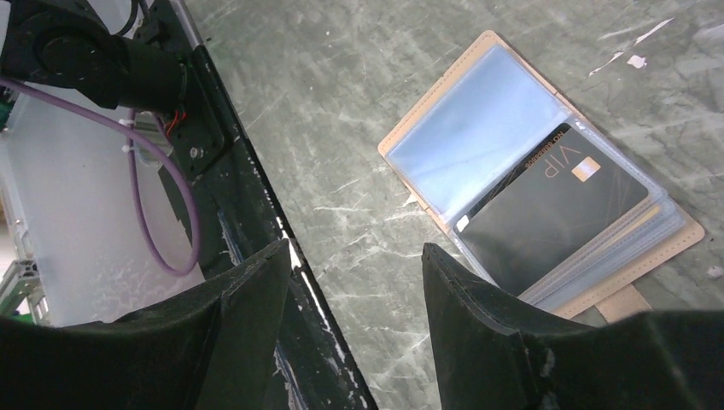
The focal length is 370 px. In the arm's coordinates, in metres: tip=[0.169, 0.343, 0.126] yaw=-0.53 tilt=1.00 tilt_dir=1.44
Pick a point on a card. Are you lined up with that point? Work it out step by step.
Card: at (566, 192)
Spot straight below the gripper: (446, 234)
Gap right in the picture: about 0.070 m
Gap up in the picture: about 0.025 m
Picture right, in the arm's axes = (cos(yaw), sin(yaw)) = (cos(-0.53), sin(-0.53)) = (0.863, -0.506)
Picture up, in the arm's axes = (-sin(yaw), cos(yaw)) = (0.506, 0.863)
Move = gap right * picture right + gap up * picture up = 0.070 * (0.863, -0.506) + 0.025 * (0.506, 0.863) = (0.073, -0.014) m
Target = tip + move = (0.169, 0.343) + (0.073, -0.014) = (0.242, 0.329) m
Distance to move = sqrt(0.073^2 + (-0.014)^2) = 0.074 m
Lined up (within 0.02 m)? 0.074 >= 0.02, so no
